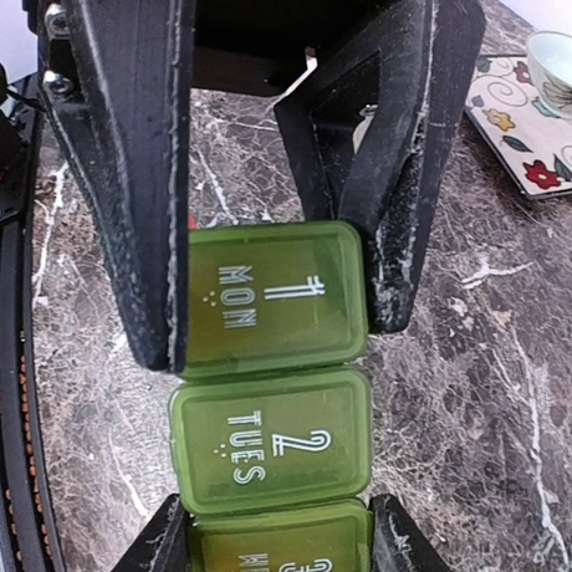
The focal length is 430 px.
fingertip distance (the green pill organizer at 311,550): 1.6 cm.
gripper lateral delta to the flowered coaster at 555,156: Right 26.8 cm.
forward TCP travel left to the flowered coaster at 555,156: 30.7 cm.
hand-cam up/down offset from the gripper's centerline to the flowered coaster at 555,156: Up 6.7 cm.
